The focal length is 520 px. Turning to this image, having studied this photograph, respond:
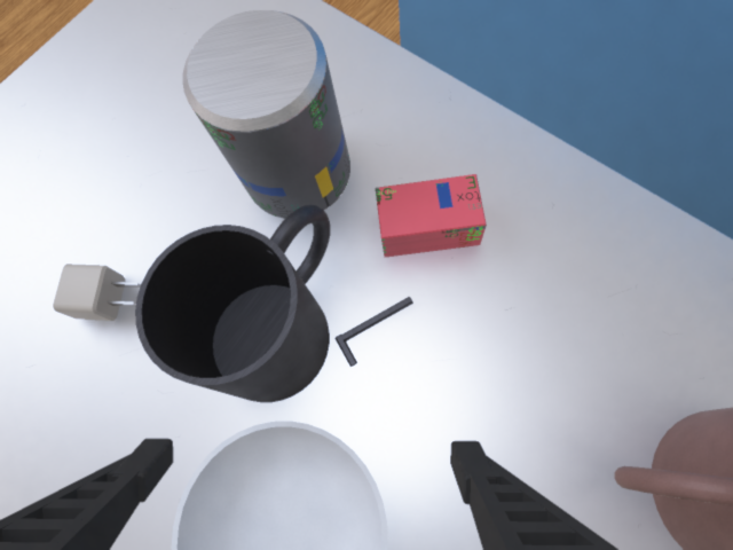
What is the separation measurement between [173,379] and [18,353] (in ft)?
0.356

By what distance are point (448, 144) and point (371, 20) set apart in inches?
42.12

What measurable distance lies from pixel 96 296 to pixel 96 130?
5.76 inches

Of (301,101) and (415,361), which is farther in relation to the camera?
(415,361)

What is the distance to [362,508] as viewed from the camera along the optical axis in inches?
10.91

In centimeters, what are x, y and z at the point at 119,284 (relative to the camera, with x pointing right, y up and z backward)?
(-15.7, -0.6, -32.9)

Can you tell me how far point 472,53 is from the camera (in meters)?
0.810

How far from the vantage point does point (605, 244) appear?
325 mm

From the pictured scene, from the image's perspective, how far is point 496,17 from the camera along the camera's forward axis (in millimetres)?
720

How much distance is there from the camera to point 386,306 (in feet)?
1.066

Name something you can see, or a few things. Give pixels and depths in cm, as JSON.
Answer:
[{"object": "plug", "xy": [91, 292], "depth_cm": 31.7}, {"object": "hex key", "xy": [367, 325], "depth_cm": 31.7}, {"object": "bowl", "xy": [281, 494], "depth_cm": 29.2}, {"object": "can", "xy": [270, 109], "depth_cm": 24.7}, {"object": "box", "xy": [431, 215], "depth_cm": 30.6}, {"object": "mug", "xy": [237, 309], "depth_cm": 32.9}]

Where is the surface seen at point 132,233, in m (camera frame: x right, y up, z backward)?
(-0.162, 0.029, -0.358)

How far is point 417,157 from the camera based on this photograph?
35.6 cm

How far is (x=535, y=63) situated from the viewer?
0.739 metres

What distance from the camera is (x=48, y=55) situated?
1.365 ft

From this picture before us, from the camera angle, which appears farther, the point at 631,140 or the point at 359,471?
the point at 631,140

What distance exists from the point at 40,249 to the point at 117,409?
131 mm

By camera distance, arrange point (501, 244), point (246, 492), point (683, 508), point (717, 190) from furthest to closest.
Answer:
point (717, 190) → point (501, 244) → point (246, 492) → point (683, 508)
